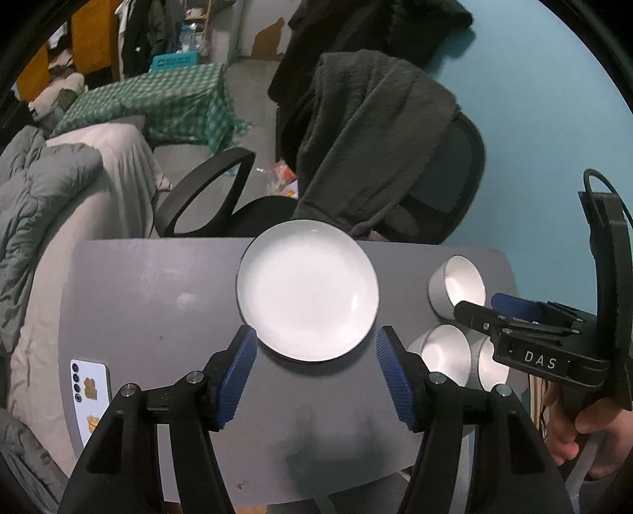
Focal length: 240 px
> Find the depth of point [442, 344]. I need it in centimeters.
32.5
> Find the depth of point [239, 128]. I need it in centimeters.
131.1
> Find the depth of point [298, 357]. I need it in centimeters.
26.4
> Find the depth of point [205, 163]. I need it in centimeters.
43.6
